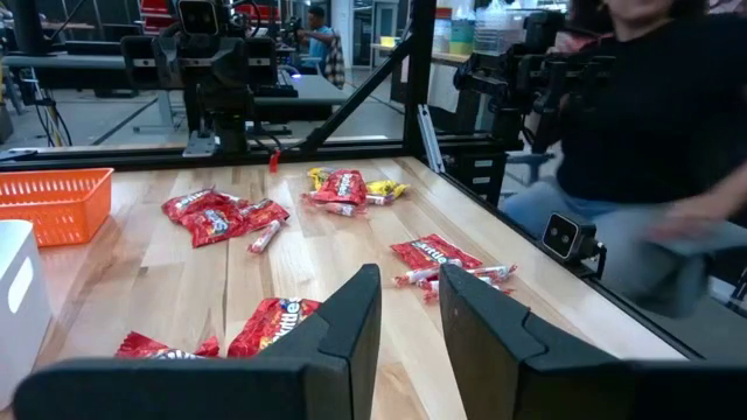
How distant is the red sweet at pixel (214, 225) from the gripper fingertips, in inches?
approx. 15.9 in
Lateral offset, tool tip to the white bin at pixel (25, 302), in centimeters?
left 26.3 cm
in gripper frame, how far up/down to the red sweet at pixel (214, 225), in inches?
down 4.5 in
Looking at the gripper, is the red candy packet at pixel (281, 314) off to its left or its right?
left
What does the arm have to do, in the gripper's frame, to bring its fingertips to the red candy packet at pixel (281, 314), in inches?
left 3.6 in, down 5.4 in, forward 7.0 in
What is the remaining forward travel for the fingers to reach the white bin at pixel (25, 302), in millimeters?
approx. 133 mm
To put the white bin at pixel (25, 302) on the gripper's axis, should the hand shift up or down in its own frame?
down
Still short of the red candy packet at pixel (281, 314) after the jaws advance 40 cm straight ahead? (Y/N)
N
